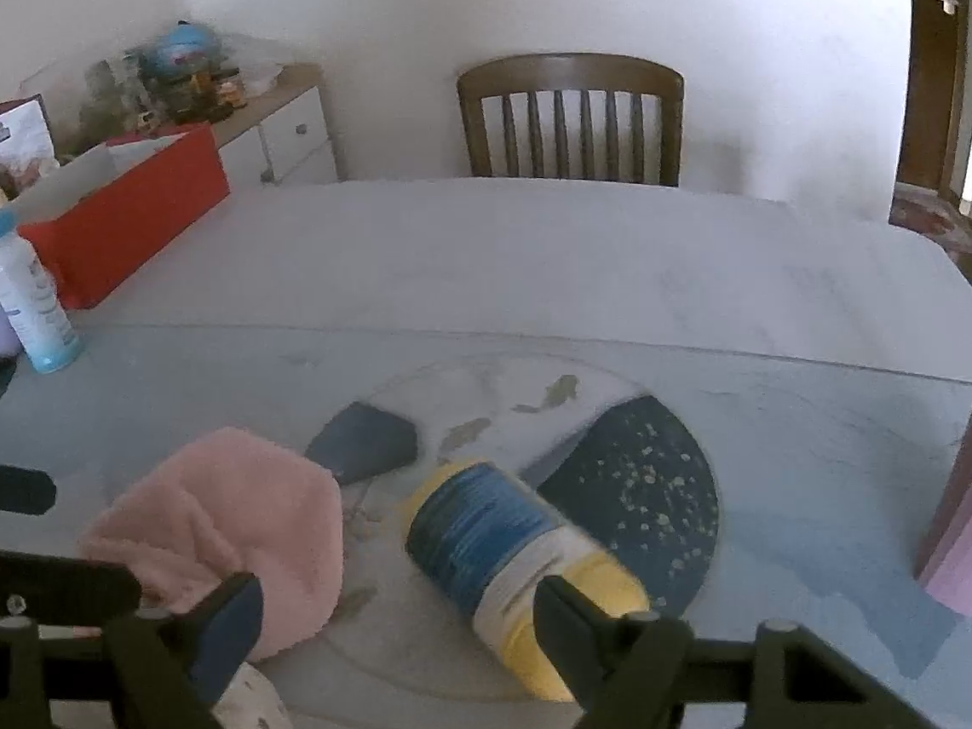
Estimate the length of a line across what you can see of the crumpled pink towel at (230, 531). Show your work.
Actual span ≈ 11.1 cm
Edges: (139, 480), (340, 594)
Apparent span = √((340 - 139)² + (594 - 480)²) = 231 px
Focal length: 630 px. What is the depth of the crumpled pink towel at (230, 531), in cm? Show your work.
Depth = focal length · actual span / apparent span = 630 · 11.1 / 231 = 30.3 cm
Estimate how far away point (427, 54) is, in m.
1.157
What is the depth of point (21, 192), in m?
0.750
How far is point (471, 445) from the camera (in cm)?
37.8
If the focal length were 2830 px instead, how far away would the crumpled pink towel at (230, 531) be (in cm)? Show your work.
Depth = focal length · actual span / apparent span = 2830 · 11.1 / 231 = 136.0 cm
